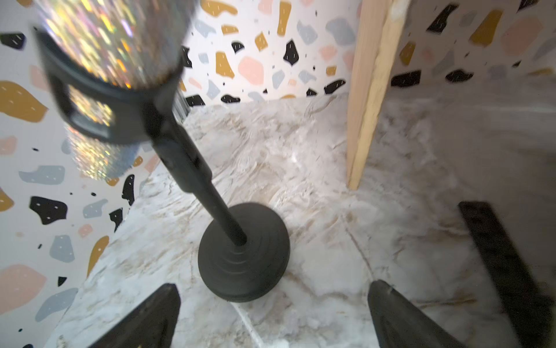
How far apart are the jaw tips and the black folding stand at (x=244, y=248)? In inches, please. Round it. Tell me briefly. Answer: 5 inches away.
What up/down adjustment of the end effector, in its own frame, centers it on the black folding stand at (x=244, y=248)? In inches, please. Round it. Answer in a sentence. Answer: It's 3 inches down.
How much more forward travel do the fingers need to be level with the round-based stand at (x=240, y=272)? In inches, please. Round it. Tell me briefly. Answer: Estimated 3 inches.
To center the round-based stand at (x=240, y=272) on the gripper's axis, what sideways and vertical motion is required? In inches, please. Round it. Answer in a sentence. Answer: It's 1 inch left and 3 inches down in the gripper's frame.
